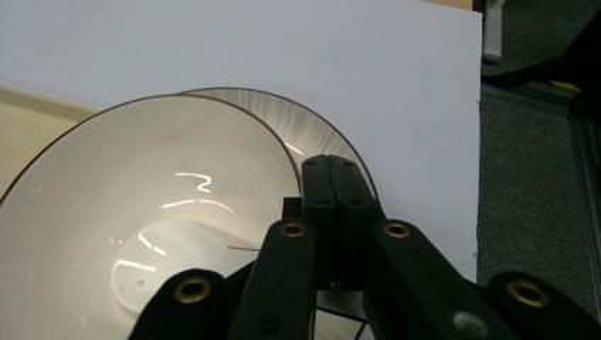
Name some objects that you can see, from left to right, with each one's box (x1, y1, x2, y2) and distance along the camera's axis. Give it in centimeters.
1. white bowl: [0, 96, 299, 340]; 15.3 cm
2. white bowl: [183, 88, 378, 198]; 19.2 cm

